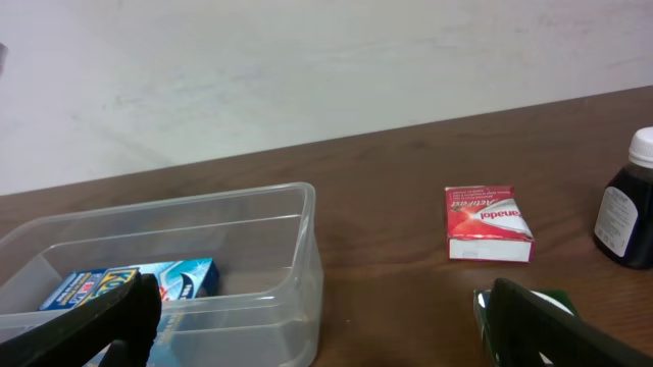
Moving the red-and-white box seen at [488, 232] the least distance sideways to touch a side border, which border, left or right, would it touch?
Answer:
Right
If the left half of the photo were blacked out, could you still see the red-and-white box seen at [488, 232]?
Answer:
Yes
